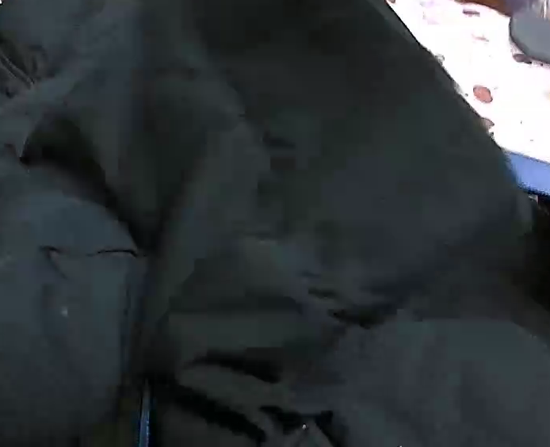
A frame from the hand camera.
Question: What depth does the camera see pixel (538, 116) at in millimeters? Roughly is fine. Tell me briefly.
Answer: Maybe 315 mm.

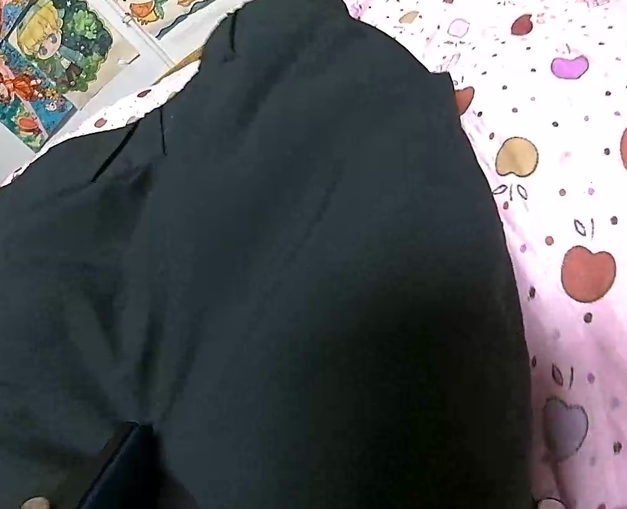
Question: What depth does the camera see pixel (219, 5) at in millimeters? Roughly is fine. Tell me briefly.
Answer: Maybe 758 mm.

